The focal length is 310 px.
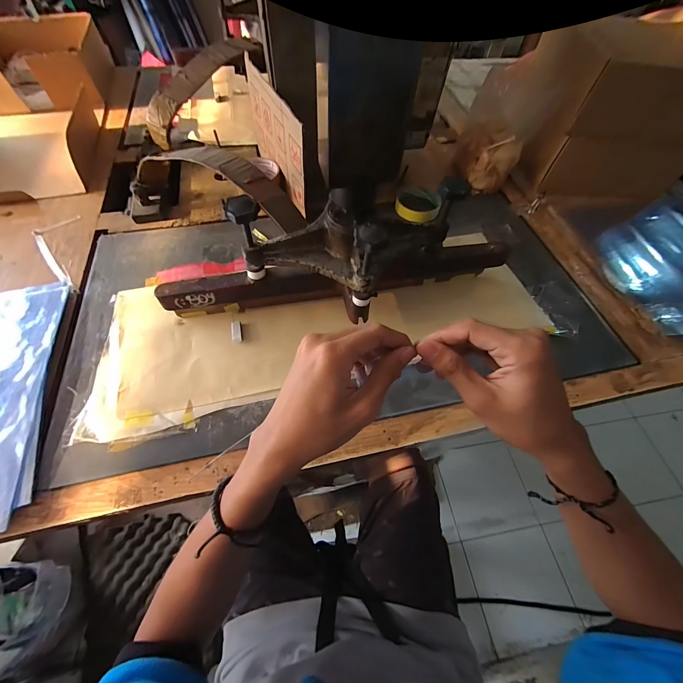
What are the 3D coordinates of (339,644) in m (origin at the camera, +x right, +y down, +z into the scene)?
(-0.002, 0.367, 0.375)

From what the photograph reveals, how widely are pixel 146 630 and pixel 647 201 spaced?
3.297ft

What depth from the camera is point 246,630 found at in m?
0.447

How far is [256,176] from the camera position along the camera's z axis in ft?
1.393

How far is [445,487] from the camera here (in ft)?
3.759

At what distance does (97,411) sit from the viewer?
356 millimetres

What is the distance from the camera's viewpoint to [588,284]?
1.660 ft

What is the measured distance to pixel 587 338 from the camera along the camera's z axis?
1.446 feet

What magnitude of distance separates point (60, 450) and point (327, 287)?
0.365 m

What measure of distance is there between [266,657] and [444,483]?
2.936ft

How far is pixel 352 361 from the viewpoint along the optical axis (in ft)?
0.712

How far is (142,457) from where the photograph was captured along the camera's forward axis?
338 mm

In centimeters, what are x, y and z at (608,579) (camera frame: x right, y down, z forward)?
(23.7, 21.1, 27.4)

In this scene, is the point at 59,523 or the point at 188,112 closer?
the point at 59,523

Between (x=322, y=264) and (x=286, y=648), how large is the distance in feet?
1.634

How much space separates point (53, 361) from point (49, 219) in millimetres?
329

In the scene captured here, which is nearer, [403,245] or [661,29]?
[403,245]

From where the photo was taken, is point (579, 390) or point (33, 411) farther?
point (579, 390)

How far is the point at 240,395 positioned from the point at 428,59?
553 mm

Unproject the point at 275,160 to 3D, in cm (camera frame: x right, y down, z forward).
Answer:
(-12.1, -33.1, 56.7)

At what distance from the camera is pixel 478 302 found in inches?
18.06

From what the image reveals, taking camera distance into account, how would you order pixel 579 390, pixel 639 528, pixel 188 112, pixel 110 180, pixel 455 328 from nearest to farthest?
pixel 455 328 < pixel 639 528 < pixel 579 390 < pixel 110 180 < pixel 188 112

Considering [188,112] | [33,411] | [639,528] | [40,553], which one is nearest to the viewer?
[639,528]
